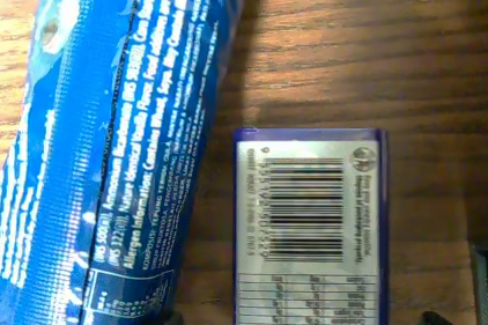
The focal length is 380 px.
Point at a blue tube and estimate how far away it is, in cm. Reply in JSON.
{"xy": [97, 199], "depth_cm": 7.6}
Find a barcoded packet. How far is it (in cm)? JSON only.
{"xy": [311, 222], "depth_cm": 9.1}
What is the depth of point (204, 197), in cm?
11.5
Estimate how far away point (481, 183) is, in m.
0.111
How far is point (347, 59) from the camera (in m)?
0.114
